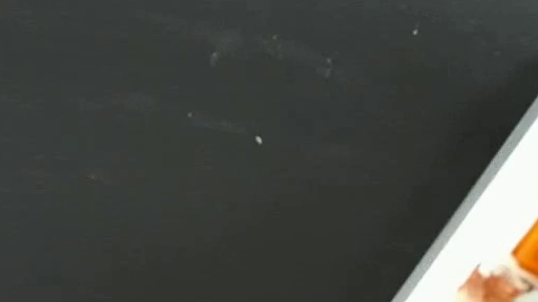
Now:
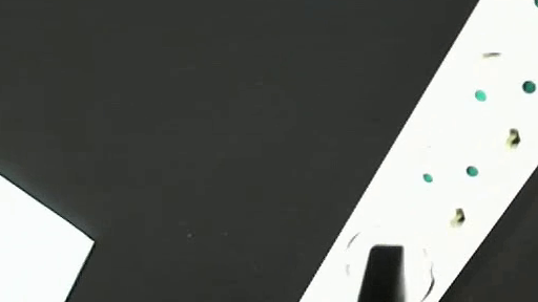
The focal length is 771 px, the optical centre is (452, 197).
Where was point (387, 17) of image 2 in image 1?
out of view
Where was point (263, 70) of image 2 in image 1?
out of view
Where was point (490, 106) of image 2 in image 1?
out of view
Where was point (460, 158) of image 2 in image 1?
out of view
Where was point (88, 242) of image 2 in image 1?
out of view
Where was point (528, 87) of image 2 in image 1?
out of view
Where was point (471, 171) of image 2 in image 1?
out of view
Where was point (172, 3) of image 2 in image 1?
out of view
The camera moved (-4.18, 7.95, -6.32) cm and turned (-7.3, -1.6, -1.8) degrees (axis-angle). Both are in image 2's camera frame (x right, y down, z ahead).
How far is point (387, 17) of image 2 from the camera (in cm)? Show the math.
In image 1: out of view, so can't triangulate
Depth by eye ≈ 31.6 cm
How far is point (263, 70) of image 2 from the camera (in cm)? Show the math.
In image 1: out of view, so can't triangulate
Depth by eye ≈ 34.0 cm
